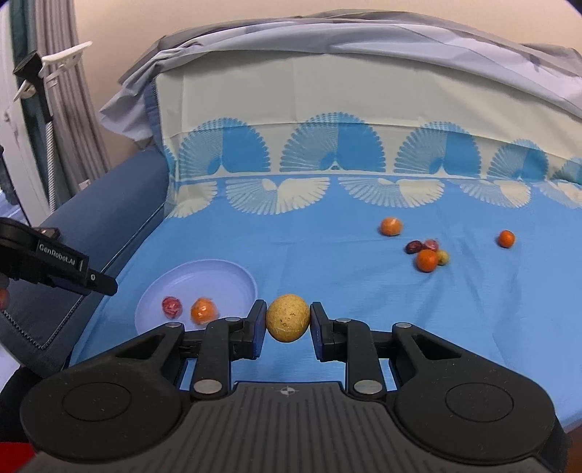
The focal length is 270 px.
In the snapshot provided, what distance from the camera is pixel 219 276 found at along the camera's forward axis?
1.481 ft

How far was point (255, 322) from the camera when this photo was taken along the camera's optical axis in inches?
4.17

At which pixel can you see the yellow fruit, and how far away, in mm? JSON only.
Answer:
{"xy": [287, 317], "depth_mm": 126}

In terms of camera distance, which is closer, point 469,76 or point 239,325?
point 239,325

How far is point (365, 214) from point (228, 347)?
0.529 meters

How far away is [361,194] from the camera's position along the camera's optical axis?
630mm

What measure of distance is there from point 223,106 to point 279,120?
6.32 inches

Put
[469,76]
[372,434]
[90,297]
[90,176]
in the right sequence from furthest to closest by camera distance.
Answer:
[90,176], [469,76], [90,297], [372,434]

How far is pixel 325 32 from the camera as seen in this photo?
519 mm

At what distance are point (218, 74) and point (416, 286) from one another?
0.692 m

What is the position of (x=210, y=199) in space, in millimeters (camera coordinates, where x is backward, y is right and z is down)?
(-719, -216, -123)

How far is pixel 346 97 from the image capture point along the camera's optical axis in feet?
2.007

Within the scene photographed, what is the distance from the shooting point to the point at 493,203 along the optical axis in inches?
20.67

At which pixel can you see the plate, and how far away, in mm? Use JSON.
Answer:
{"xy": [233, 278], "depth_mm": 441}

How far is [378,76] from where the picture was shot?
575 mm

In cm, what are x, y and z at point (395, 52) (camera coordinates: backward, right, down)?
(-52.4, 26.7, -48.2)

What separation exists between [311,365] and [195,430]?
0.288 m

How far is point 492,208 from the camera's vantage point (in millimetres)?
512

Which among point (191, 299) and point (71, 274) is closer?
point (71, 274)
